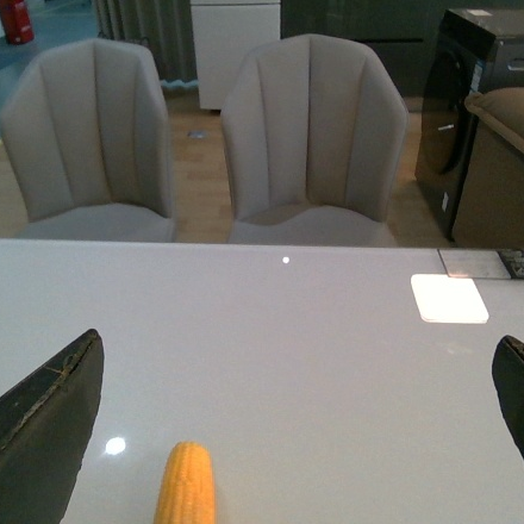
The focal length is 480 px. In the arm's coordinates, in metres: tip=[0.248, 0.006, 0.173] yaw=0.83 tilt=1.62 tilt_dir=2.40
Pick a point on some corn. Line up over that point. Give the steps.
Corn: pixel (188, 494)
Spot straight below the gripper: below the picture
Offset right in the picture ≈ -0.072 m
Offset up in the picture ≈ 0.162 m
Picture right, in the arm's axes = (cos(yaw), sin(yaw)) = (cos(0.83), sin(0.83)) = (0.675, 0.738)
Picture up, in the arm's axes = (-sin(yaw), cos(yaw)) = (-0.738, 0.675)
Move = offset right * picture right + offset up * picture up = -0.072 * (0.675, 0.738) + 0.162 * (-0.738, 0.675) = (-0.168, 0.056) m
New position = tip + move = (0.248, 0.006) + (-0.168, 0.056) = (0.080, 0.062) m
Length of the move = sqrt((-0.168)^2 + 0.056^2) = 0.177 m
Lined up already (within 0.02 m)? 0.177 >= 0.02, so no
